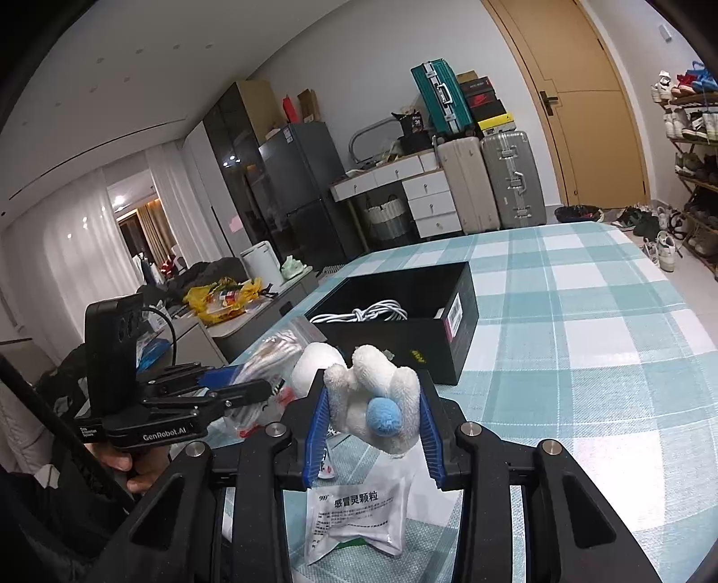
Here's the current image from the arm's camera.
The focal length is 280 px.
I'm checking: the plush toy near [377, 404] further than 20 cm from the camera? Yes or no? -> No.
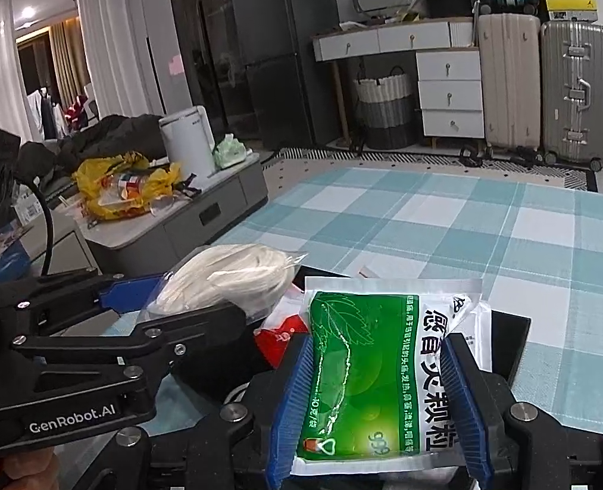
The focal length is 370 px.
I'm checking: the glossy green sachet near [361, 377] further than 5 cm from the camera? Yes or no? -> Yes.
